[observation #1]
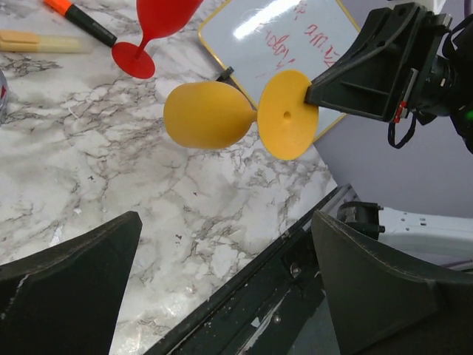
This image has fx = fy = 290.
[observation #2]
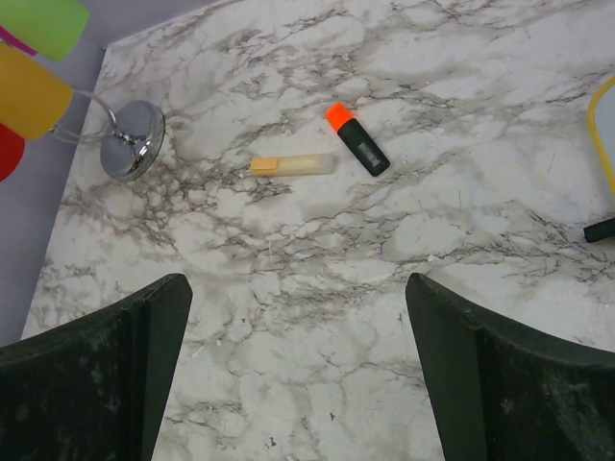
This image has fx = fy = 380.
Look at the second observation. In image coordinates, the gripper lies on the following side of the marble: left.
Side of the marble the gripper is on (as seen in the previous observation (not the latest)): right
